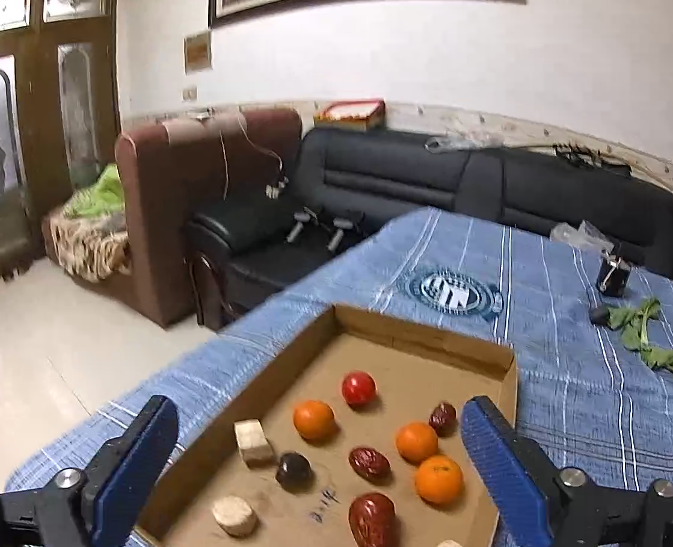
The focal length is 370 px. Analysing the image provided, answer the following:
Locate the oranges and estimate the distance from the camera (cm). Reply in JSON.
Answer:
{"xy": [438, 479], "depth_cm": 21.9}

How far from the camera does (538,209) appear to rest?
1244 millimetres

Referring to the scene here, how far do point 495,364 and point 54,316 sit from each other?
7.392 feet

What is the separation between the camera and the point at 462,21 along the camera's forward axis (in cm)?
132.2

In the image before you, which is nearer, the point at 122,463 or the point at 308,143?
the point at 122,463

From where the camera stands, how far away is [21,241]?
89.06 inches

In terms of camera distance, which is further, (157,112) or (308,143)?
(157,112)

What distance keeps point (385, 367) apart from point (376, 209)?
48.10 inches

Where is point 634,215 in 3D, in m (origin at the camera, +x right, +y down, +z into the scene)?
(1.131, -0.237, 1.057)

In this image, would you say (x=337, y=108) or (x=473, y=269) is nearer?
(x=473, y=269)

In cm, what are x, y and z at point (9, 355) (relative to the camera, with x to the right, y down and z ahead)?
(-173.1, 41.0, 135.7)

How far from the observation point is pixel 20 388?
118.2cm

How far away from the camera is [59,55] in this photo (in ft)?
6.736

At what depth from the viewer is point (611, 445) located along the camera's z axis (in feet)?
0.842

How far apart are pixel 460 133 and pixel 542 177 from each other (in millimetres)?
415

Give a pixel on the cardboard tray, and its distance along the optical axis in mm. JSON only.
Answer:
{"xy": [506, 370], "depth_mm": 337}

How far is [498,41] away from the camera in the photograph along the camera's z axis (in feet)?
4.211

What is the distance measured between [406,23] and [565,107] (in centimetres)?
82.0

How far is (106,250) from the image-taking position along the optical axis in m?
1.599
